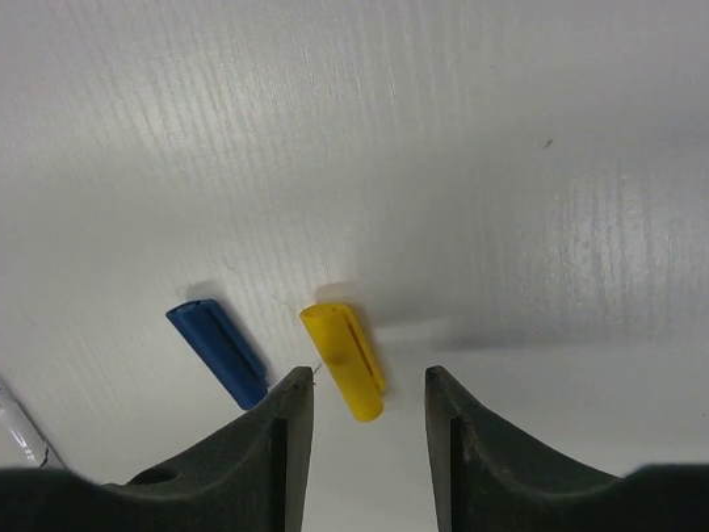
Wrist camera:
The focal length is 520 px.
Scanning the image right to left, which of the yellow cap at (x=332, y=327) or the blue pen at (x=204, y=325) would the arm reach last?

the blue pen

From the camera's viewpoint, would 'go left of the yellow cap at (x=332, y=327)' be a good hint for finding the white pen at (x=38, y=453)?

yes

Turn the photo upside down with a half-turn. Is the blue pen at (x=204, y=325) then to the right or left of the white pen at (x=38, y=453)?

left

